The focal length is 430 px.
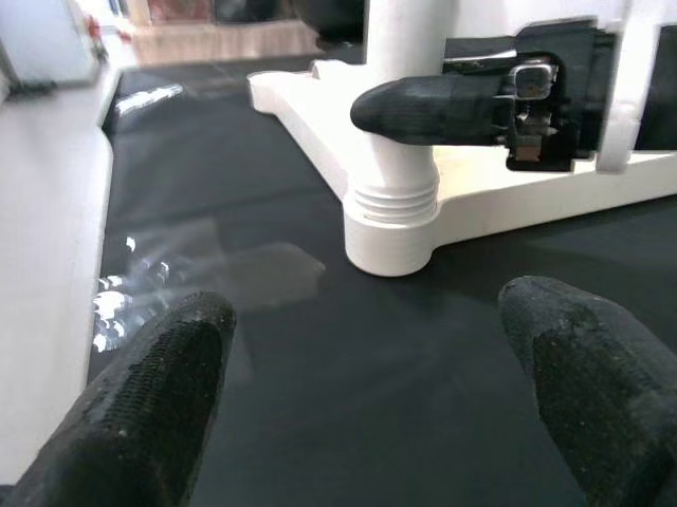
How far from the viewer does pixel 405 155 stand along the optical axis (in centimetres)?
20.9

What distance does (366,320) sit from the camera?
0.779 ft

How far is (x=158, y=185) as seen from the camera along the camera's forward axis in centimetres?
35.3

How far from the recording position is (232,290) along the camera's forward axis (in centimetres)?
25.4

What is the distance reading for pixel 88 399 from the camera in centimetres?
6.3

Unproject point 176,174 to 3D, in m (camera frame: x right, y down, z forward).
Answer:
(-0.141, -0.066, 0.368)

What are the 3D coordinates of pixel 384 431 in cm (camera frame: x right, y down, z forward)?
(1.8, 7.8, 18.6)

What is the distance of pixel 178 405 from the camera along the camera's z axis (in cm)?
6.9

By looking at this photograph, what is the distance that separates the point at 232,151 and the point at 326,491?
1.063ft

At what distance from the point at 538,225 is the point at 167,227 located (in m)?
0.26

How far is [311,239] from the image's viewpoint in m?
0.30

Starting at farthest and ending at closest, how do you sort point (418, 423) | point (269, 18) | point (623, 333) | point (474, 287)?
point (269, 18), point (474, 287), point (418, 423), point (623, 333)

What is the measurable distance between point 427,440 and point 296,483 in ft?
0.19

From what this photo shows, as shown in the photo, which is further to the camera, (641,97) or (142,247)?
(142,247)

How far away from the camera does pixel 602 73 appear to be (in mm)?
144

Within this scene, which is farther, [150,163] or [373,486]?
[150,163]

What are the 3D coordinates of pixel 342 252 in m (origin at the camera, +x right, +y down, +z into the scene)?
(0.000, 0.001, 0.283)

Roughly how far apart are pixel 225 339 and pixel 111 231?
24.9 cm

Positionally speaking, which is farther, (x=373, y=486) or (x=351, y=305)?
(x=351, y=305)

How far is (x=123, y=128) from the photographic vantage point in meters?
0.45

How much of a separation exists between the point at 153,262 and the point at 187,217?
55 mm

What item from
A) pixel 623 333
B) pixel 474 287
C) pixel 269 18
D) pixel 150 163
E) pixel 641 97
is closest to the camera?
pixel 623 333

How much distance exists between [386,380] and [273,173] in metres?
0.23
